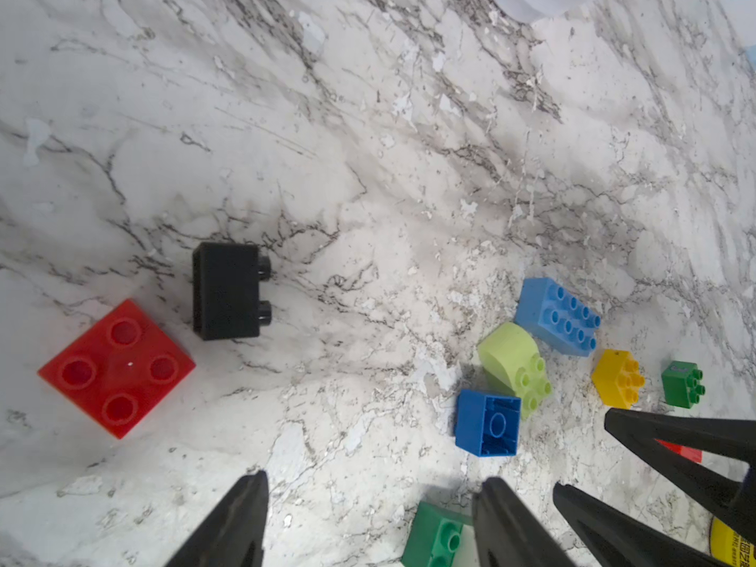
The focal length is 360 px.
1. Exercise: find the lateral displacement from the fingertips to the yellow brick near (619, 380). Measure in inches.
right by 8.0 inches
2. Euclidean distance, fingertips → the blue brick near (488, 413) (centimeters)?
about 13.6 centimeters
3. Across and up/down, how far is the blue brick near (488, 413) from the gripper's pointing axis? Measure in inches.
right by 2.8 inches, down by 2.7 inches
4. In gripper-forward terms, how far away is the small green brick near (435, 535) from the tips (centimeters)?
about 4.9 centimeters
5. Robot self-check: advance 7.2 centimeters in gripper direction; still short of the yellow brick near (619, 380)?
yes
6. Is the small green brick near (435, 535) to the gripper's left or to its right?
right
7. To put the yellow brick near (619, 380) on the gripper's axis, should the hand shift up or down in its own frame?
down
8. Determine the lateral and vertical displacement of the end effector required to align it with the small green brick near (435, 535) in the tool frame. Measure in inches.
right by 1.4 inches, down by 4.0 inches
